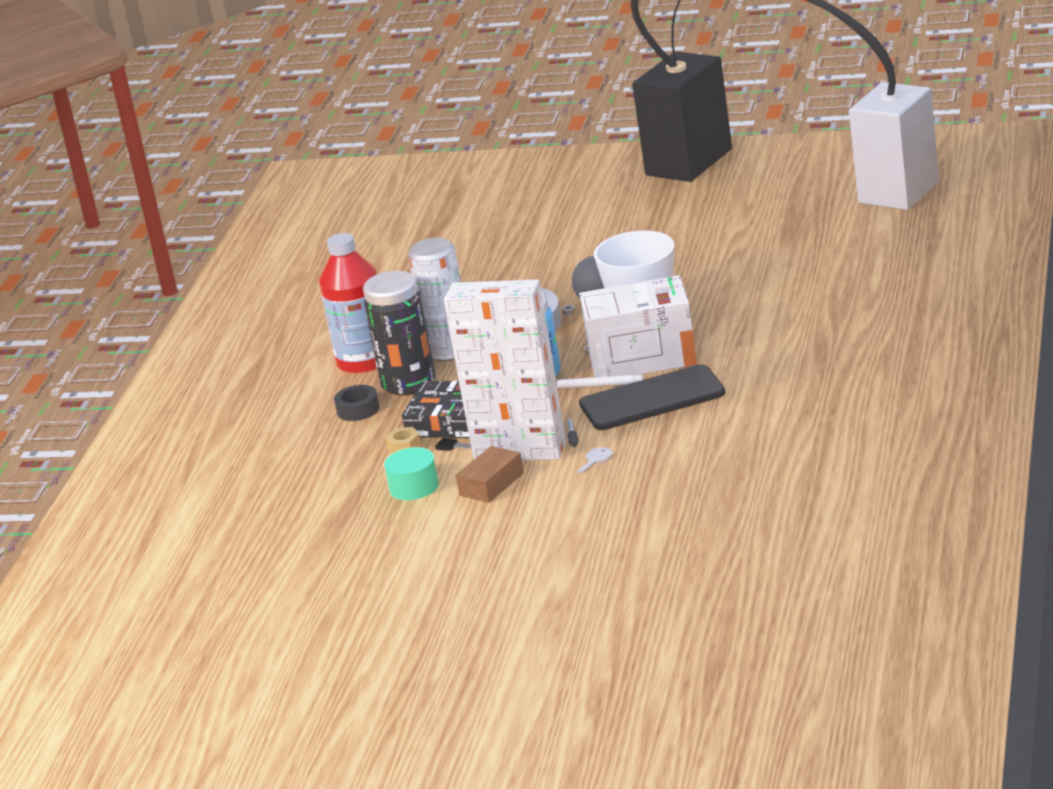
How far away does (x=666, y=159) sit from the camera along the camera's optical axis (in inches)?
135.85

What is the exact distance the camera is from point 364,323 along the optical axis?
311.1 centimetres

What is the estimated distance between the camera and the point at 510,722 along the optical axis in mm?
2506

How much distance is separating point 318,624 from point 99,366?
2061 millimetres

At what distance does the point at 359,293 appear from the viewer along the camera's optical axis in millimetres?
3093

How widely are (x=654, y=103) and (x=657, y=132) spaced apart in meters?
0.039

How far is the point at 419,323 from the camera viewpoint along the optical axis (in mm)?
3043

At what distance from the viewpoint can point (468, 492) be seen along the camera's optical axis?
2858 millimetres

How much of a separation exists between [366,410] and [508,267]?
14.15 inches

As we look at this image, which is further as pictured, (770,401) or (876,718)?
(770,401)

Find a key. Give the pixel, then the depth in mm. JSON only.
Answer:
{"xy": [451, 444], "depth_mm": 2958}

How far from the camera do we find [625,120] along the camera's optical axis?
5.240 metres

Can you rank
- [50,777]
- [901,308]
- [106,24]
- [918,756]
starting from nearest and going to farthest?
[918,756] → [50,777] → [901,308] → [106,24]

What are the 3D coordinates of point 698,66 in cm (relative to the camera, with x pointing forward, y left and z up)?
(343.4, -21.3, 40.7)

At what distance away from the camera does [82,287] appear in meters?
4.958

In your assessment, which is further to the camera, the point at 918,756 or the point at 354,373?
the point at 354,373

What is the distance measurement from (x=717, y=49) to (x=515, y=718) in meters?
3.146

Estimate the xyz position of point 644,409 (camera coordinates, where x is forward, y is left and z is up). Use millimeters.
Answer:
(2951, -126, -16)

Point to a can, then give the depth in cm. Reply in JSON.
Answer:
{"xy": [433, 287], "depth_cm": 308.2}
